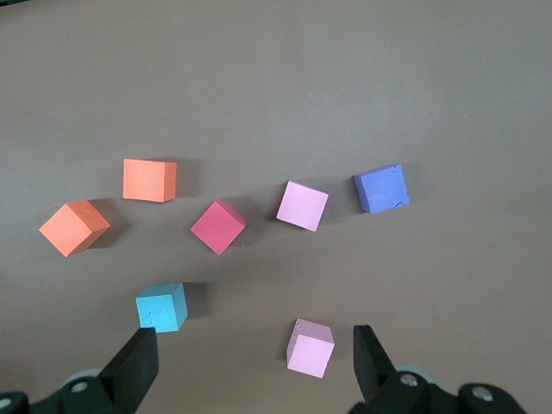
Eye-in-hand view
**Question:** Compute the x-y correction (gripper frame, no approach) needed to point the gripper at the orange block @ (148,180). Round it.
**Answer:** Left 0.18 m, up 0.06 m

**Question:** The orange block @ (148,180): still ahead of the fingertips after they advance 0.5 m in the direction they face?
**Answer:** No

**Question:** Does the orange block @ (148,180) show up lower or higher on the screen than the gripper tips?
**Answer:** Higher

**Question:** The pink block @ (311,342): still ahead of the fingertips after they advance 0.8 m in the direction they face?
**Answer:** No

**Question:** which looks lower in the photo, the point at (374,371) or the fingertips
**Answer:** The point at (374,371)

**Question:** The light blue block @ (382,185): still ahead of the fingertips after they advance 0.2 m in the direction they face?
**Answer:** Yes

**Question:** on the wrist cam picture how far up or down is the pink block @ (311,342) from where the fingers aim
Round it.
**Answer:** Down 0.19 m

